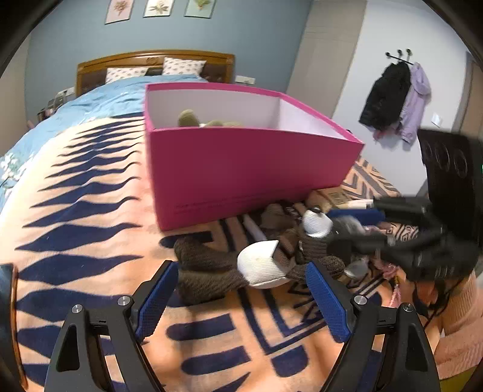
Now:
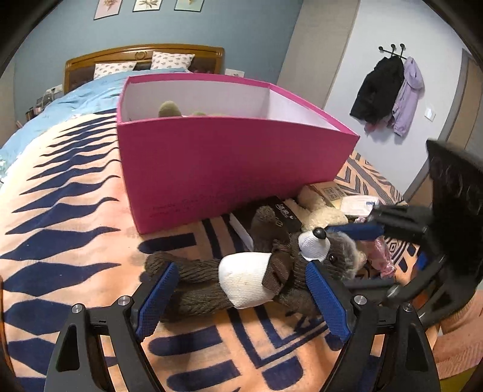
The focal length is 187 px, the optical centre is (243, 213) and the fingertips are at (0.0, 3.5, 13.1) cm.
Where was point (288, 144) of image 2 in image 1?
[297, 152]
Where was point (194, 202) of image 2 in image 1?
[213, 203]
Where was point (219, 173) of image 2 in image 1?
[235, 177]
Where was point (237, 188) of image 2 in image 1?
[251, 191]
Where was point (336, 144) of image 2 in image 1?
[342, 152]
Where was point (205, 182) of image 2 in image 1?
[223, 185]
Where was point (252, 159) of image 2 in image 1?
[265, 166]
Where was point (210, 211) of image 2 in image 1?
[227, 212]
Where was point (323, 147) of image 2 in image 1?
[330, 154]
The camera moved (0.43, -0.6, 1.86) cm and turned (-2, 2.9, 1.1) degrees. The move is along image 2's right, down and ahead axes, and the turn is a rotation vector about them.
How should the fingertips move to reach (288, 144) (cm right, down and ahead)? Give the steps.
Match in image 1: (297, 152)
Lens distortion: small
Corrected for the turn = (297, 152) rotated by (2, -2.9, -1.1) degrees = (286, 145)
Parallax in x = 286 − 288 = -2 px, too small to triangulate
Depth by eye ≈ 15.7 cm
Right of the camera ≈ 4.1 cm
Down from the camera ≈ -6.2 cm
Offset = (right, down, depth) − fingertips = (4.1, -6.2, 15.7) − (0.0, 3.5, 13.1) = (4.1, -9.7, 2.6) cm
Between the fingers? no
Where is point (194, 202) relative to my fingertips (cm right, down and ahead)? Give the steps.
Match in image 1: (213, 203)
Lens distortion: small
Corrected for the turn = (213, 203) rotated by (2, -2.9, -1.1) degrees = (203, 197)
Parallax in x = 203 − 194 = 9 px, too small to triangulate
Depth by eye ≈ 15.8 cm
Right of the camera = (x − centre x) × depth / focal length = (194 − 243) × 15.8 / 187 = -4.1 cm
Down from the camera = (y − centre y) × depth / focal length = (202 − 213) × 15.8 / 187 = -0.9 cm
Offset = (right, down, depth) − fingertips = (-4.1, -0.9, 15.8) − (0.0, 3.5, 13.1) = (-4.1, -4.4, 2.7) cm
Between the fingers? no
